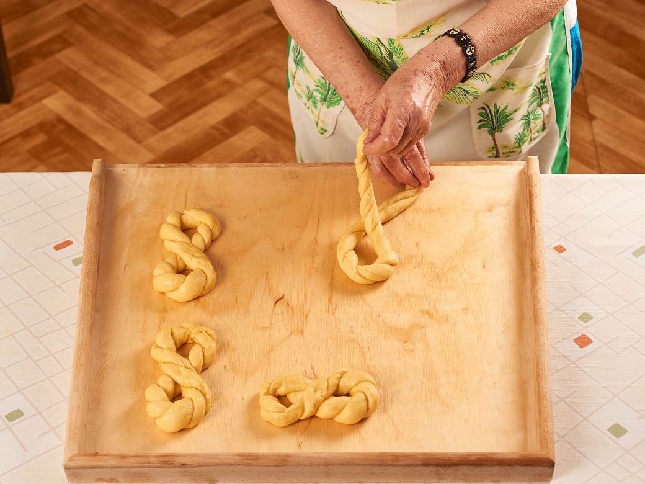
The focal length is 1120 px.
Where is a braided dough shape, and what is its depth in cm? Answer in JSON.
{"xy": [372, 226], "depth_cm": 127.3}
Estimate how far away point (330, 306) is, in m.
1.235
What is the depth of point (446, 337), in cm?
120.2
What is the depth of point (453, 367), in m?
1.178
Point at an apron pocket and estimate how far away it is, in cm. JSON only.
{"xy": [513, 112], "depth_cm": 141.3}
